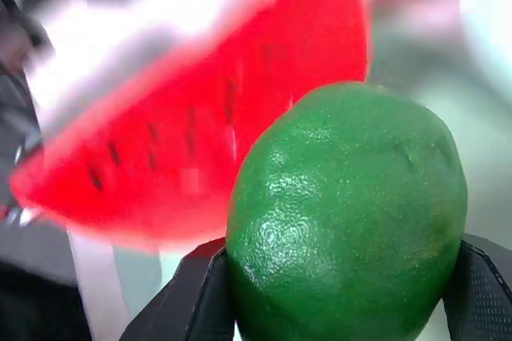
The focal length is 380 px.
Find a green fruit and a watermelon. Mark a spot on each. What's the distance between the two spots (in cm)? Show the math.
Green fruit: at (348, 215), depth ≈ 7.0 cm
Watermelon: at (140, 173), depth ≈ 14.9 cm
Difference in the image plane ≈ 7.3 cm
Depth difference = 14.9 - 7.0 = 7.9 cm
Total distance = √(difference in the image plane² + depth difference²) = √(7.3² + 7.9²) = 10.8 cm
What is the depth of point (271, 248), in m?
0.073
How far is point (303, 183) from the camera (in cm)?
7.3
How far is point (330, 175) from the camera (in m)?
0.072
